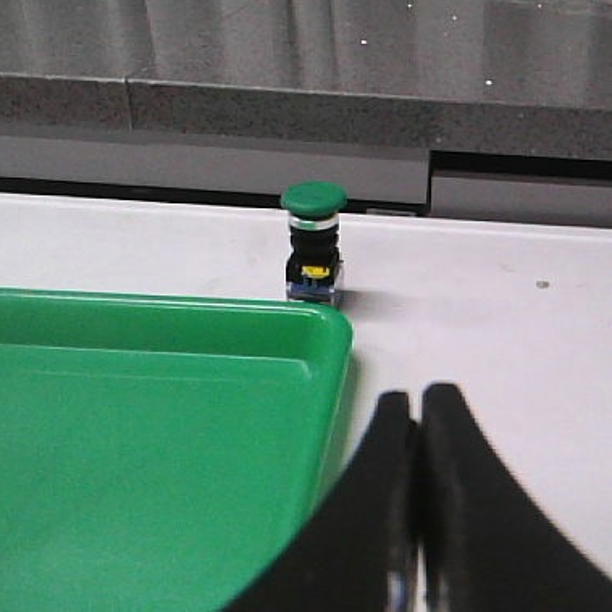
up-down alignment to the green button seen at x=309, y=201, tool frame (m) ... down 0.073
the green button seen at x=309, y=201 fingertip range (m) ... 0.351
